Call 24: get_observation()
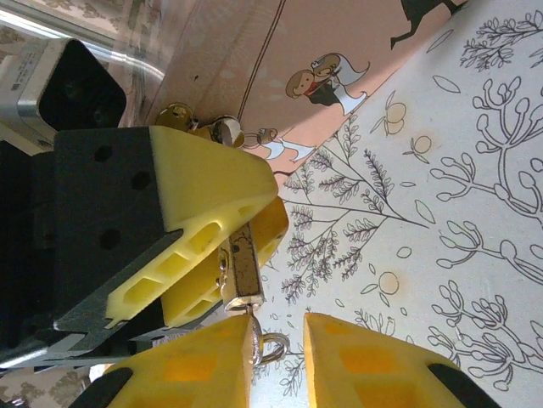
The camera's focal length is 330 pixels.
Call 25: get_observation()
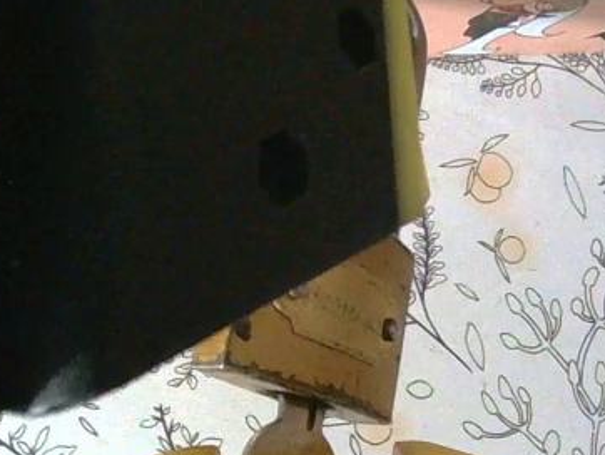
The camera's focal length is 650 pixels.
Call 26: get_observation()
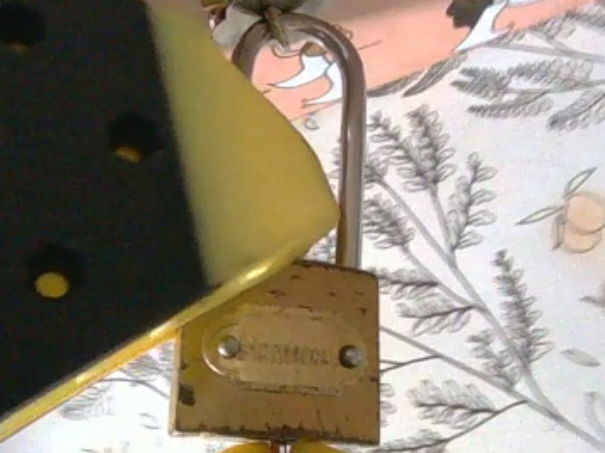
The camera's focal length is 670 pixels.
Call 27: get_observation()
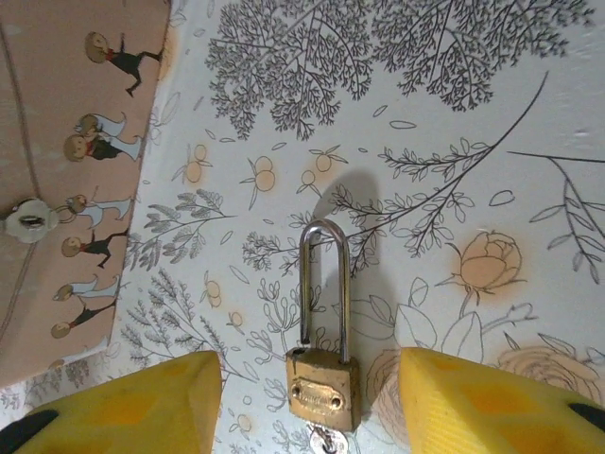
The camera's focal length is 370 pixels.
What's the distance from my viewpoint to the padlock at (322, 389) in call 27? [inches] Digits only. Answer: 5.5
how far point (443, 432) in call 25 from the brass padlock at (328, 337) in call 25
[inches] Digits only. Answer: 3.4
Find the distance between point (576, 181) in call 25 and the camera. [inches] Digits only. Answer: 6.6
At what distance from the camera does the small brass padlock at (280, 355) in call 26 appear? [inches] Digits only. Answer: 3.6
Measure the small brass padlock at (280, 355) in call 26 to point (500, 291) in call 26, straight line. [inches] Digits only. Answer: 3.0
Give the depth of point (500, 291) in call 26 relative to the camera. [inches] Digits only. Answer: 6.0
